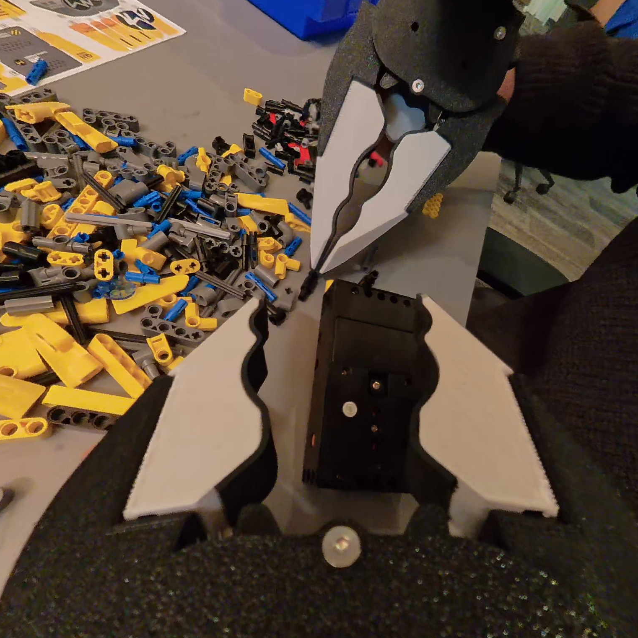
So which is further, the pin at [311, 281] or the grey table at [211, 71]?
grey table

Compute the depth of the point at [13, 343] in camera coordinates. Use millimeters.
156

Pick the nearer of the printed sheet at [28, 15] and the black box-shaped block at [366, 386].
black box-shaped block

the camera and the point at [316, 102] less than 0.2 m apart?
nope

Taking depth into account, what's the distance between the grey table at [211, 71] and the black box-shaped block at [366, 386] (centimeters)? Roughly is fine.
32

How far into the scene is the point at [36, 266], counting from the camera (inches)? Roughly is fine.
7

